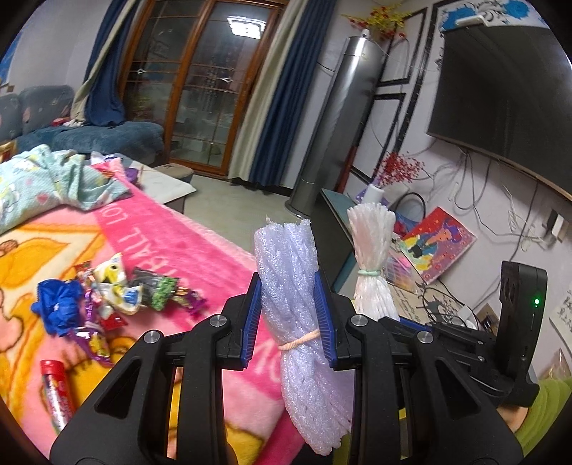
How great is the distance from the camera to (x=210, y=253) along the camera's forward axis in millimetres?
361

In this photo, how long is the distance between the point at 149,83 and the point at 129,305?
107.29 inches

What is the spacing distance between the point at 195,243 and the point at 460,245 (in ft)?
3.11

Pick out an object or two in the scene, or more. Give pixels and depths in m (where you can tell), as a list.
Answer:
- pink blanket (178, 236): 0.370 m
- crumpled blue bag (54, 304)
- red tube (57, 393)

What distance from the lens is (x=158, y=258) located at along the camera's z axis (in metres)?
0.30

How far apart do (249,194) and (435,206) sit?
5.480 ft

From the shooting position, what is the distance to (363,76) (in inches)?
58.80

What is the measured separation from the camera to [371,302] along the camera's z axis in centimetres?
18.9

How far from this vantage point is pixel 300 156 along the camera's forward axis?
218.5cm

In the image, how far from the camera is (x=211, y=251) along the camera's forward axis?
0.36 metres

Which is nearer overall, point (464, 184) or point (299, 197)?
point (464, 184)

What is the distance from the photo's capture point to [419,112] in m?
1.10

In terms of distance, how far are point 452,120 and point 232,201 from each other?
1741 millimetres

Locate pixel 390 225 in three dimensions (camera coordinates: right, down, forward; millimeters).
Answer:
(94, -2, 184)

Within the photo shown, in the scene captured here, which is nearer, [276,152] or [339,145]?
[339,145]

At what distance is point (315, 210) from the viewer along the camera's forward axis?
1475 millimetres

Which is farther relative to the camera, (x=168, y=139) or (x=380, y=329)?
(x=168, y=139)

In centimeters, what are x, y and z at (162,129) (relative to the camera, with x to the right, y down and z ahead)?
(-131.1, -104.7, 191.0)
